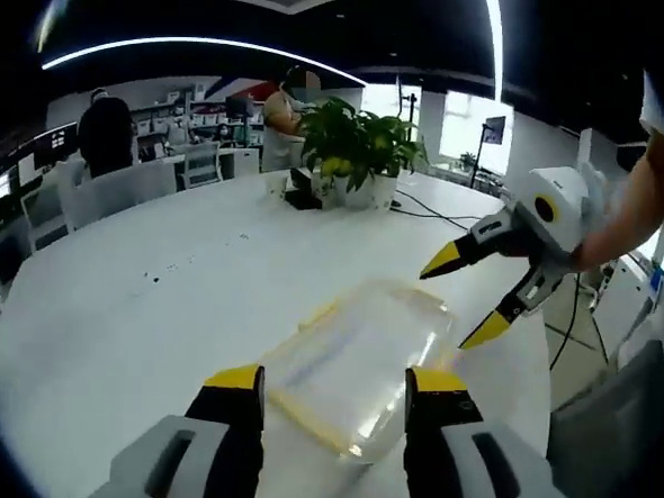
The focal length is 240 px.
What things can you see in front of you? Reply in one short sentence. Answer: I can see a white table with a clear, yellow-edged item on it, leafy potted plants, another gripper, chairs and people in the background.
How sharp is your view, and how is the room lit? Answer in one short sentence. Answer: The view is rather soft and blurry, with bright strip lights on a dark ceiling and daylight coming through the windows.
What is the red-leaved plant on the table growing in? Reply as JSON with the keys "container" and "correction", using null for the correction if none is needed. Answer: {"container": "white pot", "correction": "The plant's leaves are green, not red."}
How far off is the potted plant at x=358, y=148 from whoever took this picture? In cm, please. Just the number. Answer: 59.4
